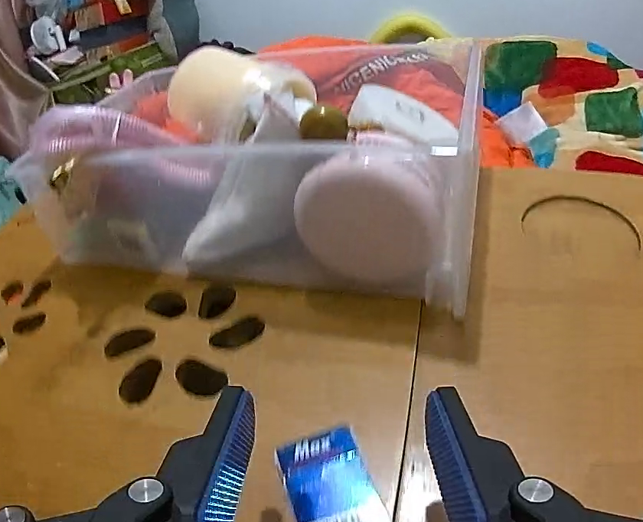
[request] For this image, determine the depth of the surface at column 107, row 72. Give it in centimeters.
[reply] Looks like 153.5 cm.
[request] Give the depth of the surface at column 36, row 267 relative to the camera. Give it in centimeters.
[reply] Around 28.0 cm.
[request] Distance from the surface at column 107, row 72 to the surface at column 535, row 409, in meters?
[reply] Roughly 1.803 m.
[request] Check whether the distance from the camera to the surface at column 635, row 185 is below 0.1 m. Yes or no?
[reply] No.
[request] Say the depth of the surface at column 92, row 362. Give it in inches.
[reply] 8.0 in from the camera.
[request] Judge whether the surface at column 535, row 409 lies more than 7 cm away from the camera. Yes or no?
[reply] Yes.
